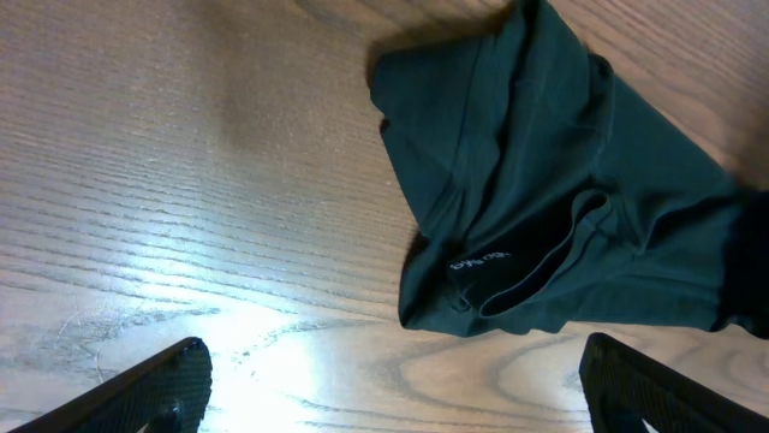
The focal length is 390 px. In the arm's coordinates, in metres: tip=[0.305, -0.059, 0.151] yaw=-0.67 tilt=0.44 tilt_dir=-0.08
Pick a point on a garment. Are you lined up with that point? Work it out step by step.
Garment: at (578, 208)
Where the gripper would land: (290, 217)
Error right in the image ≈ 0.217 m
Error up in the image ≈ -0.004 m
Image right, in the arm's axes = (cos(yaw), sin(yaw)) = (cos(-0.67), sin(-0.67)) = (0.784, -0.621)
Image up, in the arm's axes = (-sin(yaw), cos(yaw)) = (0.621, 0.784)
Move = error right × image right + error up × image up = 0.217 × (0.784, -0.621) + (-0.004) × (0.621, 0.784) = (0.168, -0.138) m
New position = tip + move = (0.305, -0.059) + (0.168, -0.138) = (0.473, -0.197) m
Distance to move = √(0.168² + (-0.138)²) = 0.217 m
Lined up (within 0.02 m)? 0.217 ≥ 0.02, so no
